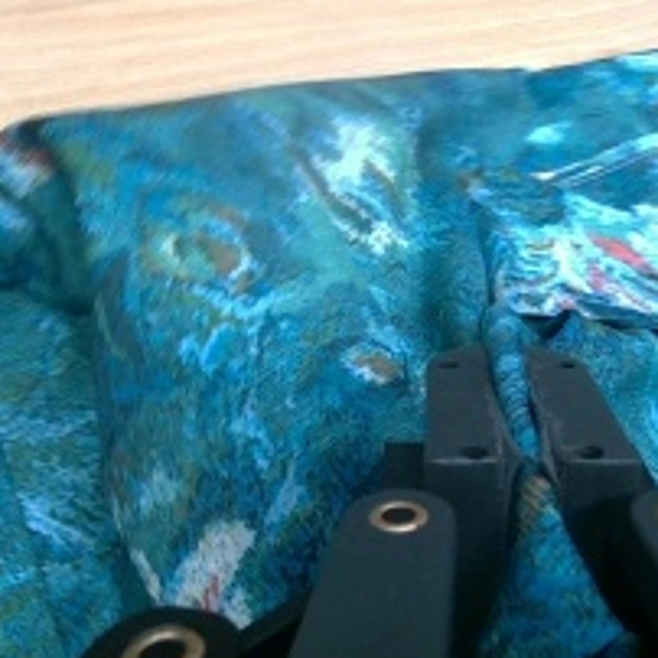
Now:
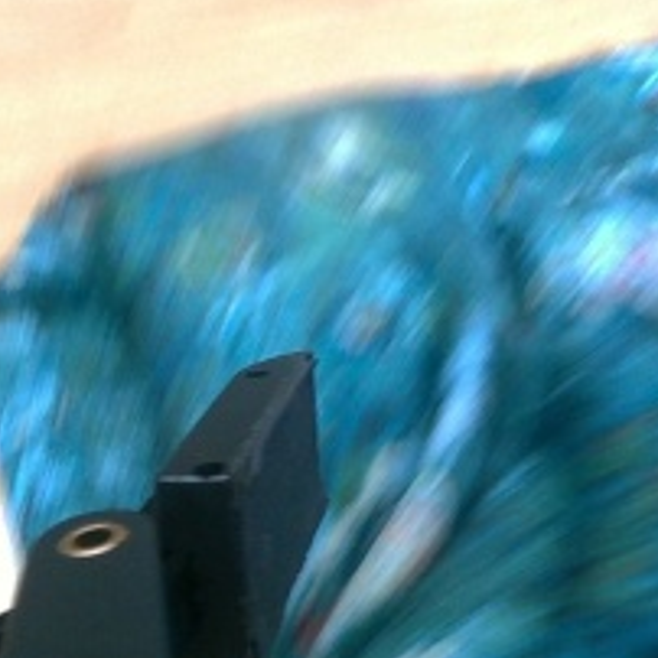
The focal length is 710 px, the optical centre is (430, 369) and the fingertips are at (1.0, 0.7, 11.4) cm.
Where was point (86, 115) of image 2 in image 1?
[29, 79]
